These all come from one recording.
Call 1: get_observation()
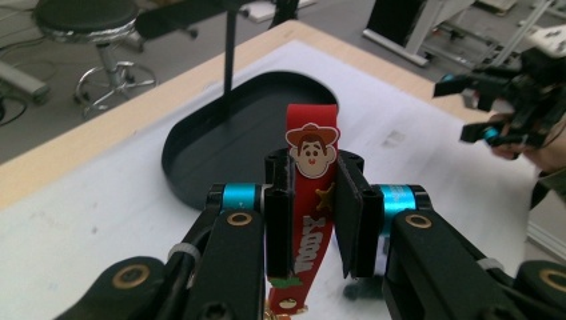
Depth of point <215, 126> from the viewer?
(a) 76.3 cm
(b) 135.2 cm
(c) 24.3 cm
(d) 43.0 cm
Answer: (d) 43.0 cm
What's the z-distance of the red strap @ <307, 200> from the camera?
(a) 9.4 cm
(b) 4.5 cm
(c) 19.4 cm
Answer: (a) 9.4 cm
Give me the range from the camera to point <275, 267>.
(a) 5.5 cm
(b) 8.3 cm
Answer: (b) 8.3 cm
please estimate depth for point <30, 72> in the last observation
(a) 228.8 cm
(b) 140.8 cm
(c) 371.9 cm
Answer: (b) 140.8 cm
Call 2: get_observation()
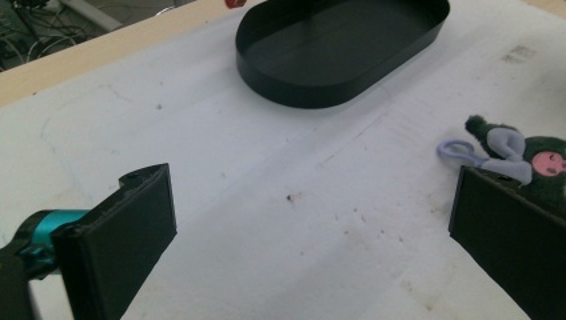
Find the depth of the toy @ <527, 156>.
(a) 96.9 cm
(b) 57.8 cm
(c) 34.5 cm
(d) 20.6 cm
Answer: (d) 20.6 cm
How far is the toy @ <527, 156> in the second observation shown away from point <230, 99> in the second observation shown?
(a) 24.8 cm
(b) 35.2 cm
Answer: (a) 24.8 cm
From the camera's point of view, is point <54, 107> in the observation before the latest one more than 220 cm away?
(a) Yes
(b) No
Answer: (b) No
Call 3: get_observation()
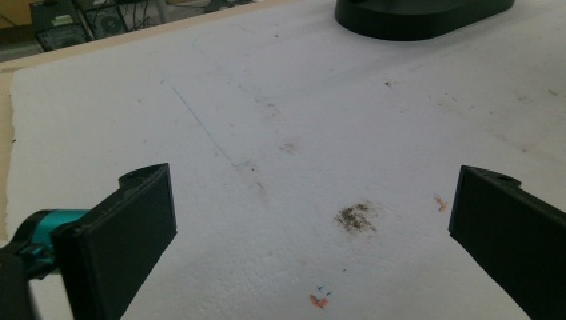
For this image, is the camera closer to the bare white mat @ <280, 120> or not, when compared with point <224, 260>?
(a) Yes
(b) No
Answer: (b) No
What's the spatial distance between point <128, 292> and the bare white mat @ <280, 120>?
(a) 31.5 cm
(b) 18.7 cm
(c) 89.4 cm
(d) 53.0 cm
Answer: (b) 18.7 cm
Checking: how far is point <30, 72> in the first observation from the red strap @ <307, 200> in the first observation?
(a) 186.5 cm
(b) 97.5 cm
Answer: (a) 186.5 cm
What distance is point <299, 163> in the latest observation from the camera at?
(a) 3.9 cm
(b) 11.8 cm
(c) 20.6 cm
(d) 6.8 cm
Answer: (c) 20.6 cm
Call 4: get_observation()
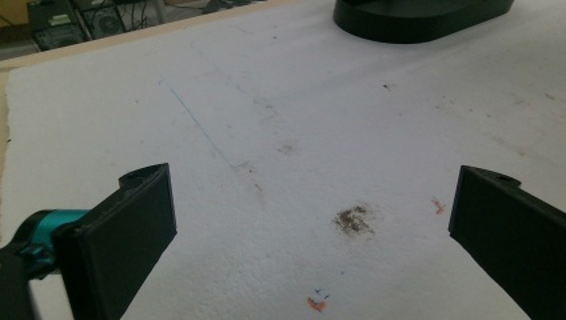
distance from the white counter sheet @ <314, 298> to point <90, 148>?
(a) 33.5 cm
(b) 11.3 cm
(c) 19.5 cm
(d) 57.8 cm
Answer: (c) 19.5 cm
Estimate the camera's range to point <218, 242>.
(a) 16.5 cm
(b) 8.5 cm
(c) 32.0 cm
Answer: (a) 16.5 cm
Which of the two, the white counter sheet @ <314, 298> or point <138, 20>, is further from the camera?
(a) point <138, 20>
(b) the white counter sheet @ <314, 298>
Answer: (a) point <138, 20>
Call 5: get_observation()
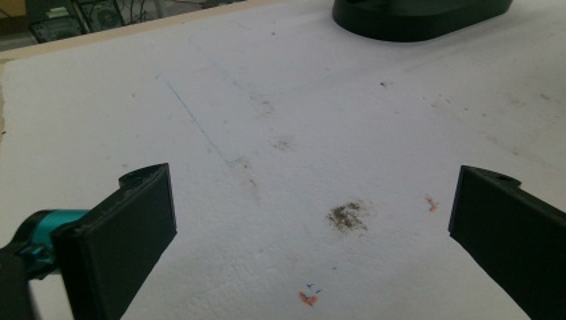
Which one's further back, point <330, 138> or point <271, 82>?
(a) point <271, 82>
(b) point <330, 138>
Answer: (a) point <271, 82>
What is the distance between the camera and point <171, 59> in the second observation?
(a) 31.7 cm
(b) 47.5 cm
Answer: (a) 31.7 cm
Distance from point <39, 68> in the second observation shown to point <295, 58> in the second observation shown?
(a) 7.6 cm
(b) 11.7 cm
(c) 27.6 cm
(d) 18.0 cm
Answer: (c) 27.6 cm
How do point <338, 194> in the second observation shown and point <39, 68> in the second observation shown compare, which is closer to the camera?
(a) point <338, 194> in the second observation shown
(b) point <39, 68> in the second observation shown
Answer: (a) point <338, 194> in the second observation shown
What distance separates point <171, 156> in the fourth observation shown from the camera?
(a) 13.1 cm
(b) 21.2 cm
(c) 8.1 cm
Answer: (b) 21.2 cm
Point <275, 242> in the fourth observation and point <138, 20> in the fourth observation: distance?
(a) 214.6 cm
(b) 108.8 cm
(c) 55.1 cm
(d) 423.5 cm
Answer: (a) 214.6 cm
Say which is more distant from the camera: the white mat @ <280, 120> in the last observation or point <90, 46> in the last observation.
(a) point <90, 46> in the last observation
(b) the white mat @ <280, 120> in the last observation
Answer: (a) point <90, 46> in the last observation
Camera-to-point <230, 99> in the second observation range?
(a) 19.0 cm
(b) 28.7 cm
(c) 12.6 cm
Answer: (b) 28.7 cm
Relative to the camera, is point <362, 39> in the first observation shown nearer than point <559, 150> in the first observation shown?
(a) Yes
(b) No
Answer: (b) No
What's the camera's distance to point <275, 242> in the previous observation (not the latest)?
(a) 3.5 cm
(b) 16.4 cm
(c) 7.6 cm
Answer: (b) 16.4 cm
